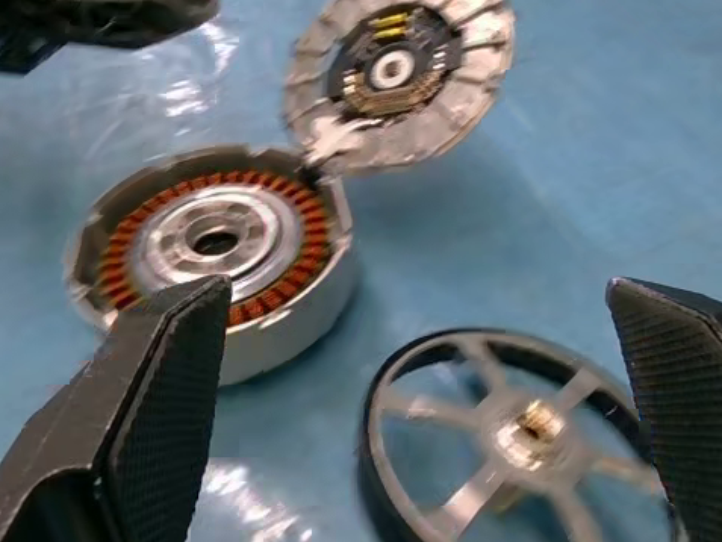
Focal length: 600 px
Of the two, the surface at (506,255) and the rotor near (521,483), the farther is the surface at (506,255).
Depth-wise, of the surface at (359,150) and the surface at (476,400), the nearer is the surface at (476,400).
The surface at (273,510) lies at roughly 18cm from the camera.
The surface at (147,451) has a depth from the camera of 7cm.
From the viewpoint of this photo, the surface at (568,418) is 15cm away.
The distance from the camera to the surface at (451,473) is 18cm.
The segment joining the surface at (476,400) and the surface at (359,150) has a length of 10cm.
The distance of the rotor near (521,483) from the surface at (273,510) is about 7cm.
